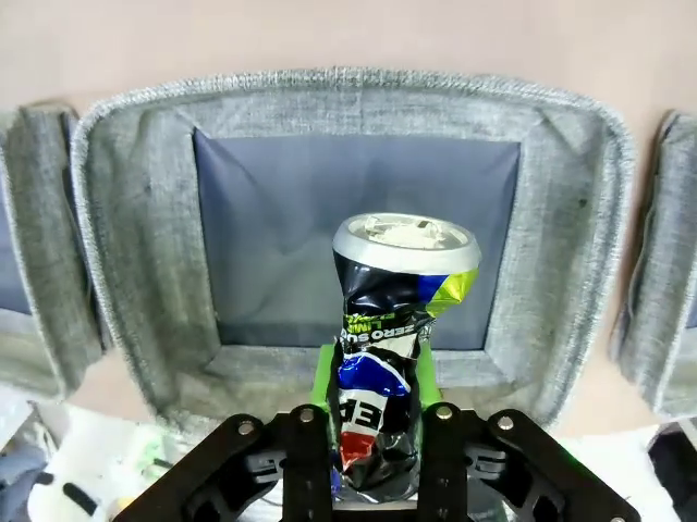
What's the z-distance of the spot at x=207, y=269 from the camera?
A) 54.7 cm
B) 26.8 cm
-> B
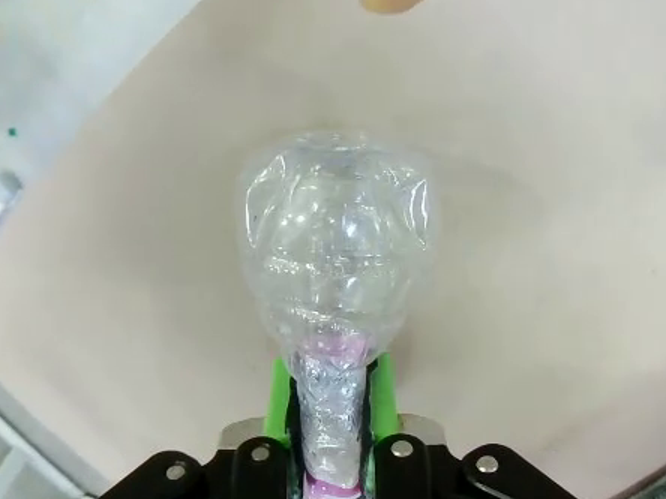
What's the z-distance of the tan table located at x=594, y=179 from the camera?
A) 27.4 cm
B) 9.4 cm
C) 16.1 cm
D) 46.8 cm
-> C
